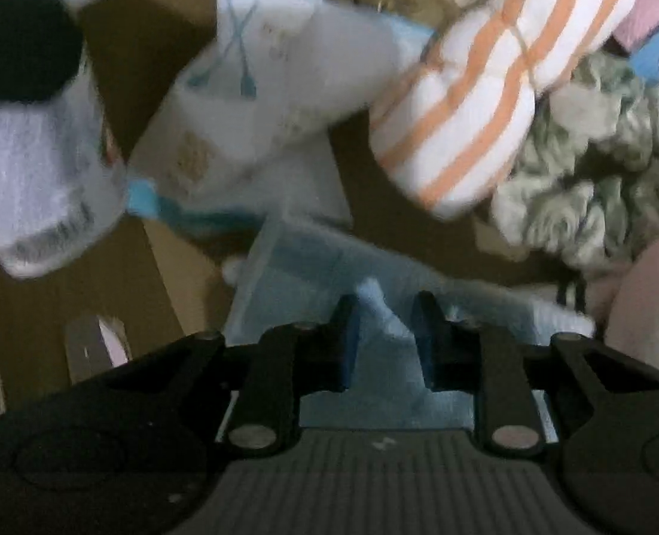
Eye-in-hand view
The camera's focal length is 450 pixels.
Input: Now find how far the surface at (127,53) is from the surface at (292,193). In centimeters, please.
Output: 9.8 centimeters
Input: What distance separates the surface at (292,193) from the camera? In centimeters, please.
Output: 19.2 centimeters
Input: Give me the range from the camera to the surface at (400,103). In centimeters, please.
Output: 15.5 centimeters
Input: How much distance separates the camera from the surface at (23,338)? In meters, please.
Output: 0.118 meters
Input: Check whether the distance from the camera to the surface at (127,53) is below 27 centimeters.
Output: Yes
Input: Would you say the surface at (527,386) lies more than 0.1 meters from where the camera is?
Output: No
